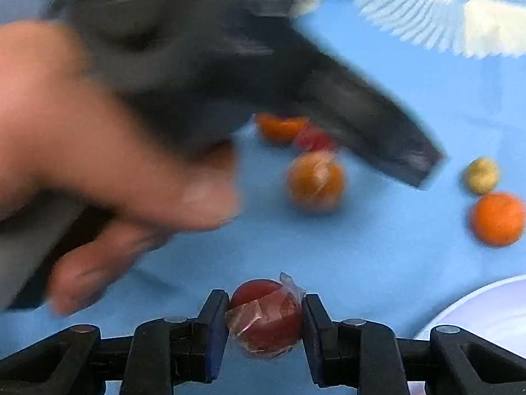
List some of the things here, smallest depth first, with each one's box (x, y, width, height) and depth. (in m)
small yellow-green ball: [464, 157, 36, 39]; 0.271 m
orange fruit: [288, 151, 57, 62]; 0.271 m
orange fruit: [255, 113, 53, 32]; 0.323 m

